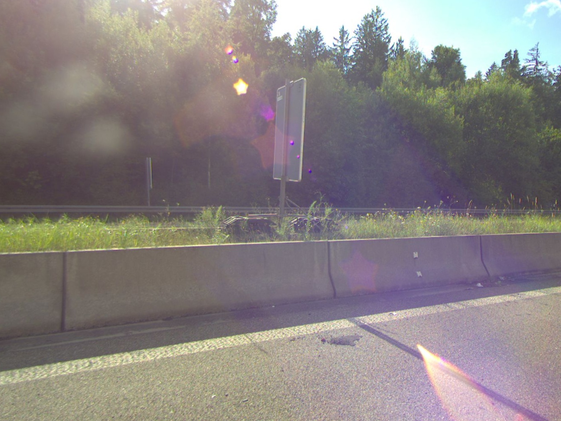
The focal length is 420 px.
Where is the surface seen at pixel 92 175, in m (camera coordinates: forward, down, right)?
(25.25, -1.97, -10.61)

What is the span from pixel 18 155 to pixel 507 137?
38383 millimetres

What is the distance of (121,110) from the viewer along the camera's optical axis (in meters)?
23.6

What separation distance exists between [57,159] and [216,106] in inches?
381

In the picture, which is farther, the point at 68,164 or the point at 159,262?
the point at 68,164

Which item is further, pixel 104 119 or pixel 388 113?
pixel 388 113

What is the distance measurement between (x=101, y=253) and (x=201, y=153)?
23.6m

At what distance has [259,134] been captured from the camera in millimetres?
28107

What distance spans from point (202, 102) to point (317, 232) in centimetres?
2288

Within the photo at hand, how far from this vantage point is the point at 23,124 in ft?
77.5

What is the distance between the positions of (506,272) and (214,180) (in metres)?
21.2

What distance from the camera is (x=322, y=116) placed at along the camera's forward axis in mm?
30628

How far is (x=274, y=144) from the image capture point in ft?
25.3

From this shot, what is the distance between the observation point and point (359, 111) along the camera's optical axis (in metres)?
35.4

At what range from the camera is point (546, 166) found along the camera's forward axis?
46319 mm

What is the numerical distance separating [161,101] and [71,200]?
24.0 feet

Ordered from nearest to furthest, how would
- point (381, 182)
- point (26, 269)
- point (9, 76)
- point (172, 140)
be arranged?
point (26, 269) < point (9, 76) < point (172, 140) < point (381, 182)

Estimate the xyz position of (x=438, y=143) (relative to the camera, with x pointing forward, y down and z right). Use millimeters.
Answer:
(34786, -5584, 13729)

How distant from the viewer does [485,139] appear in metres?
36.5

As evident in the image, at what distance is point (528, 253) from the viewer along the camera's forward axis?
8536mm

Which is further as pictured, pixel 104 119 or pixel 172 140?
pixel 172 140

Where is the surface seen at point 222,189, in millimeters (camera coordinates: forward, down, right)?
(28172, -1341, -3735)

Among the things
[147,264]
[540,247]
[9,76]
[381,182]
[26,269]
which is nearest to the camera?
[26,269]
